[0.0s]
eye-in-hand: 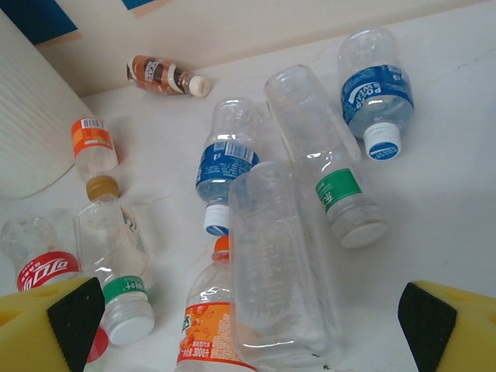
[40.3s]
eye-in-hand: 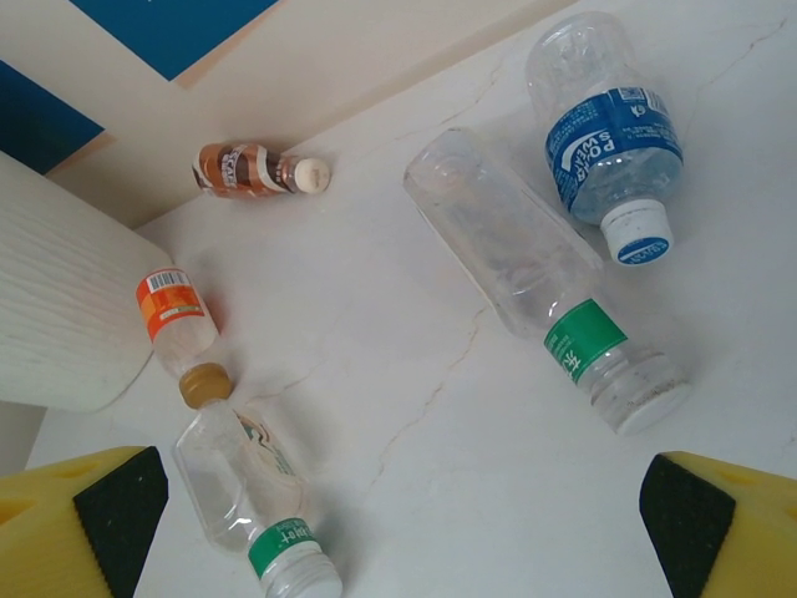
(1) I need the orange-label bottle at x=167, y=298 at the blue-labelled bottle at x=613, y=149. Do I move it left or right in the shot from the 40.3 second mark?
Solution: right
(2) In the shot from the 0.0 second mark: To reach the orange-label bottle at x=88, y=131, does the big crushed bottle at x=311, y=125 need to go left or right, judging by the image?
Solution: left
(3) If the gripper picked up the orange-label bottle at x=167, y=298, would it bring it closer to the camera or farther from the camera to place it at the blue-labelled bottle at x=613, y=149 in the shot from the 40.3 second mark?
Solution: closer
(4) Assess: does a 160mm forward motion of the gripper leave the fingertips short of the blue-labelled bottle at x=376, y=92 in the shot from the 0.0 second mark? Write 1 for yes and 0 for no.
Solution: 1
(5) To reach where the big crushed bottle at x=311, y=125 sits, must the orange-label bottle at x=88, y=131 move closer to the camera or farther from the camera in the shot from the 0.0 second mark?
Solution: closer
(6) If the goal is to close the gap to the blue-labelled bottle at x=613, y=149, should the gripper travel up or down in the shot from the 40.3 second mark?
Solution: up
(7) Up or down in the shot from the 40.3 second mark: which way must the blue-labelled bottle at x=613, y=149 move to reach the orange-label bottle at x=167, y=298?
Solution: down
